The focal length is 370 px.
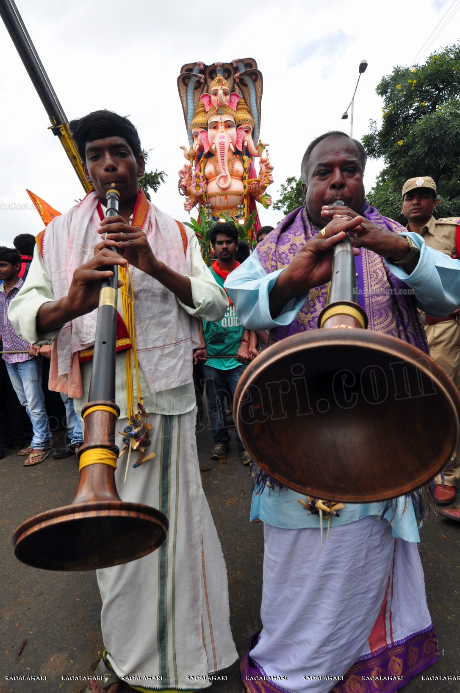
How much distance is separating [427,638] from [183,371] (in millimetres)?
1593

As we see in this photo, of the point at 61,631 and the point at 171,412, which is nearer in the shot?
the point at 171,412

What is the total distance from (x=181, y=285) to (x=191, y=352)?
0.33 metres

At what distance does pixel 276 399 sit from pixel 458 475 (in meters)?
2.83

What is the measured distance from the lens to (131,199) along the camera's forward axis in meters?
1.62

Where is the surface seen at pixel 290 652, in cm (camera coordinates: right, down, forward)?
(25, 123, 150)

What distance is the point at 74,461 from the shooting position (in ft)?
13.7

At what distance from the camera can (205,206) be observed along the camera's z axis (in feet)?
27.6

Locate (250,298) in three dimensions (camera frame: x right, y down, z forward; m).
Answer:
(0.08, -0.18, 1.35)

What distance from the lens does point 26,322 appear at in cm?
136

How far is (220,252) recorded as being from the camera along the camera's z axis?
12.7 ft

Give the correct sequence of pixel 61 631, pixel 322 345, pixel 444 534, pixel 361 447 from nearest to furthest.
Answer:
1. pixel 322 345
2. pixel 361 447
3. pixel 61 631
4. pixel 444 534

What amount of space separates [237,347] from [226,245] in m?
1.08

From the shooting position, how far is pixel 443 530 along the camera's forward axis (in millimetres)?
2577

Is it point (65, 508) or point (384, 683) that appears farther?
point (384, 683)

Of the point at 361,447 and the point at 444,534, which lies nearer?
the point at 361,447

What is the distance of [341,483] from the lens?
3.08 ft

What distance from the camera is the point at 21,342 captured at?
4236 millimetres

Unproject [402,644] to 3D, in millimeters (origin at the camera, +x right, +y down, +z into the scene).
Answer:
(733, 1262, 1570)

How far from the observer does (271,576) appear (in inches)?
59.7

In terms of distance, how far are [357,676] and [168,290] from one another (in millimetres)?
1774

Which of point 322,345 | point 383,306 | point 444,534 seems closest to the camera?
point 322,345

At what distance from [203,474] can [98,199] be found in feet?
9.11
